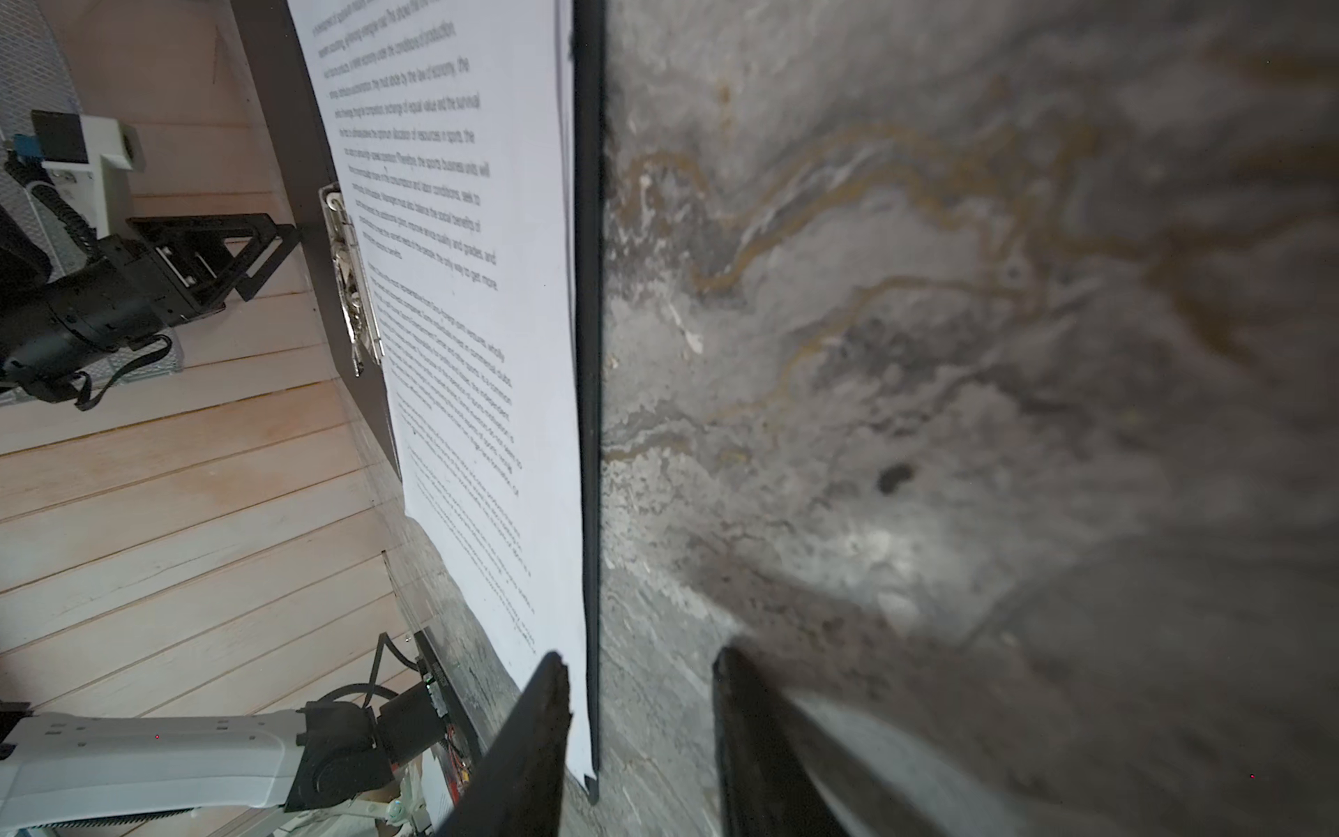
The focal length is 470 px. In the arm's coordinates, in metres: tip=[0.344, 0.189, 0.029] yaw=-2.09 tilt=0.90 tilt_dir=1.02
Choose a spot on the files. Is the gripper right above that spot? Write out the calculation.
Files: at (471, 326)
Spot straight below the gripper: (688, 633)
Gap right in the image ≈ -0.093 m
Gap up in the image ≈ 0.045 m
Image right, in the arm's axes = (cos(yaw), sin(yaw)) = (cos(-2.09), sin(-2.09)) = (-0.496, -0.868)
Image up, in the arm's axes = (-sin(yaw), cos(yaw)) = (0.868, -0.496)
Move = gap right * image right + gap up * image up = -0.093 * (-0.496, -0.868) + 0.045 * (0.868, -0.496) = (0.085, 0.058) m
Goal = tip + move = (0.344, 0.189) + (0.085, 0.058) = (0.429, 0.247) m
Distance to move = sqrt(0.085^2 + 0.058^2) = 0.103 m
Lined up (within 0.02 m)? 0.103 >= 0.02, so no
